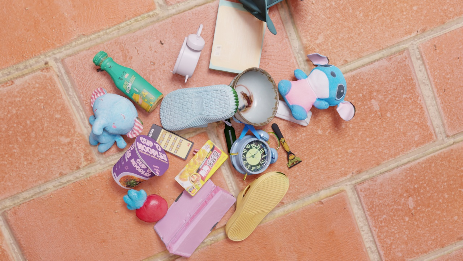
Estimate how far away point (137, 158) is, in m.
0.862
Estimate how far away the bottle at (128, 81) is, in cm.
92.9
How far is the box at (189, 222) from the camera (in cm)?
99.3
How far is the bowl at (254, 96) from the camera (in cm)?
93.0
